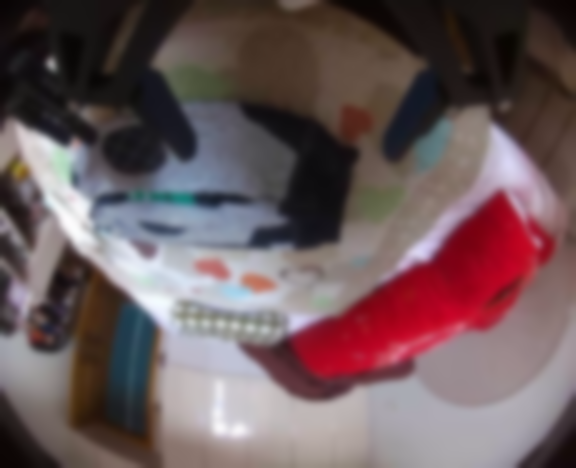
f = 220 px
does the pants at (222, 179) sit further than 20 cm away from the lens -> Yes.
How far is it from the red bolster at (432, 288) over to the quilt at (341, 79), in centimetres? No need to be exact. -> 44 cm.
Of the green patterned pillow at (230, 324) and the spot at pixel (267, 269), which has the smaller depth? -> The spot at pixel (267, 269).
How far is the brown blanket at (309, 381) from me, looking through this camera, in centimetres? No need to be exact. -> 77 cm.
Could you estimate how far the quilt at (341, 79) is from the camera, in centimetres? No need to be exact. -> 19 cm.
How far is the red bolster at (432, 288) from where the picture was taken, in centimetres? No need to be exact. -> 39 cm.
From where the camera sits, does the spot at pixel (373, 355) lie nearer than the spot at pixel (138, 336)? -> Yes.
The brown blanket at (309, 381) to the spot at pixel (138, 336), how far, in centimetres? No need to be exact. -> 284 cm.
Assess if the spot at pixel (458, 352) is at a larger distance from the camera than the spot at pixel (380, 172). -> Yes.
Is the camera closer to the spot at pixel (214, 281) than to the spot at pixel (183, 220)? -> No.
